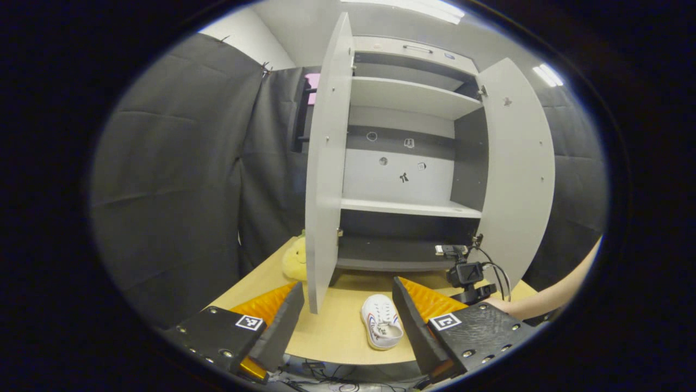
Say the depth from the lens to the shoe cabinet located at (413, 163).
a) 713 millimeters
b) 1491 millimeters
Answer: a) 713 millimeters
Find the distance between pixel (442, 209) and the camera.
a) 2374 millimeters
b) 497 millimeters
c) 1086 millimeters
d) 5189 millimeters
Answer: b) 497 millimeters
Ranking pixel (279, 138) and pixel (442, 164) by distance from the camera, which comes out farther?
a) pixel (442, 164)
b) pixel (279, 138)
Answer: b) pixel (279, 138)
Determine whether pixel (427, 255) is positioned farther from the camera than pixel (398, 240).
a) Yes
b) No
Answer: b) No
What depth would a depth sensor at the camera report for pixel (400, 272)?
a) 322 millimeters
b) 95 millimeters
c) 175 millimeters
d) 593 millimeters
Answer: d) 593 millimeters
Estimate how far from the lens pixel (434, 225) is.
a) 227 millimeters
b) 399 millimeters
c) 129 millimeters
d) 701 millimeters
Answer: d) 701 millimeters
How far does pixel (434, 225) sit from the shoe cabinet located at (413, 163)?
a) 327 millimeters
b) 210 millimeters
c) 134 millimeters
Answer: a) 327 millimeters
